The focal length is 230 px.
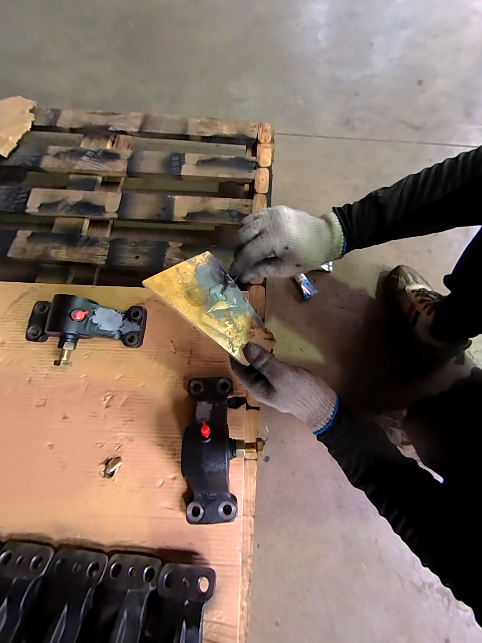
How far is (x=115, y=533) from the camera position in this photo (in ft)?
1.231

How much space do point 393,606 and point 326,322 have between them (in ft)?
1.882

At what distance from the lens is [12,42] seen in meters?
0.811

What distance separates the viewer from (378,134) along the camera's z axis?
2.436 feet

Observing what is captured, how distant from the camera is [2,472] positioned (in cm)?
38.8

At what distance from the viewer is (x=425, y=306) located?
20.10 inches

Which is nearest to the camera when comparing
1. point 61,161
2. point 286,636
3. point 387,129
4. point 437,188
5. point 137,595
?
point 437,188

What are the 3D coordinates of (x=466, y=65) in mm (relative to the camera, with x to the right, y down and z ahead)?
(789, -894, 799)

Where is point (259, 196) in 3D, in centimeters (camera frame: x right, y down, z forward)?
(4.4, -30.4, 55.5)

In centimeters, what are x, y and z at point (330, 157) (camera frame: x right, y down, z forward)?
(28.3, -52.1, 72.6)

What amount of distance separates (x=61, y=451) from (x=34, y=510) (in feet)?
0.293

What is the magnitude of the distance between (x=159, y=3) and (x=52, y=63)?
0.467 metres

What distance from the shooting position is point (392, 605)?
1.447 feet

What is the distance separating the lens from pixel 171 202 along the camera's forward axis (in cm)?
54.5

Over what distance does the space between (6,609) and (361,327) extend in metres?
0.795

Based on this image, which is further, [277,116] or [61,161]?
[277,116]

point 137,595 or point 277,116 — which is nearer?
point 137,595

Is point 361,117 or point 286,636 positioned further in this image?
point 361,117

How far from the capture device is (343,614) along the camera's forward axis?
0.447 m

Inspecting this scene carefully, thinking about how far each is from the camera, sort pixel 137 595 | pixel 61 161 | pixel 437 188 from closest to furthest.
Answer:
pixel 437 188 → pixel 137 595 → pixel 61 161

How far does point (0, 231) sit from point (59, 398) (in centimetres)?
41.0

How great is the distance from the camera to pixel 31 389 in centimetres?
42.9

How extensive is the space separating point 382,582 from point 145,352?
0.649m
